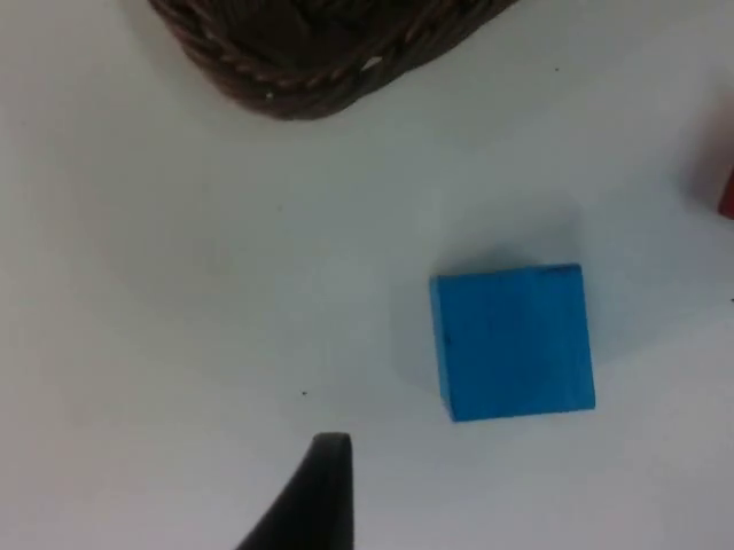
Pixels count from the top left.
What distance is the spot at (x=613, y=64) from the camera at? In centimeters, please. Roughly is fine.
Answer:
29 cm.
what is distance between the spot at (x=310, y=479) and the spot at (x=521, y=521)
In centimeters, please. Roughly is fine.
Answer:
21 cm.
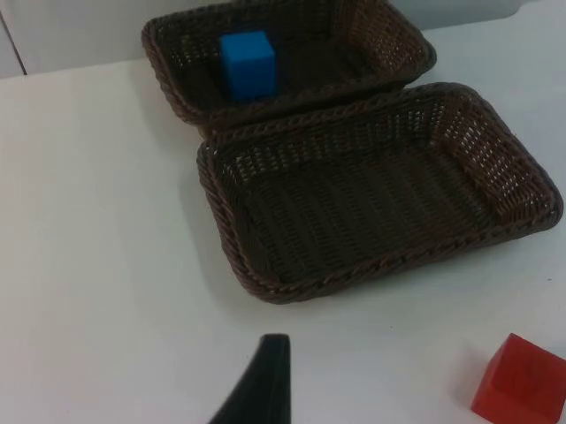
What distance is the spot at (x=120, y=87) from the camera at? In centimeters, please. Roughly is fine.
Answer:
65 cm.
what is distance between the spot at (x=279, y=321) and the spot at (x=4, y=305)
In centimeters, please. Roughly is fine.
Answer:
23 cm.
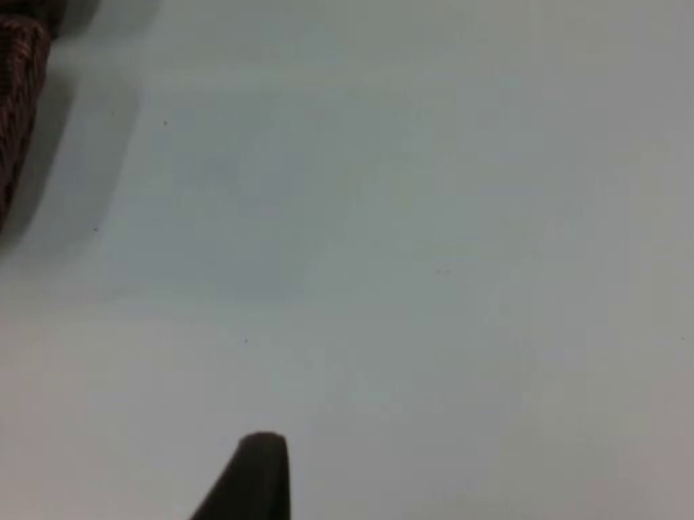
What distance is the spot at (x=202, y=204) from the camera at? In centimeters, please. Roughly is fine.
Answer:
54 cm.
what is distance between the spot at (x=230, y=425) and the spot at (x=230, y=241)
In centimeters, please. Roughly is fine.
Answer:
13 cm.
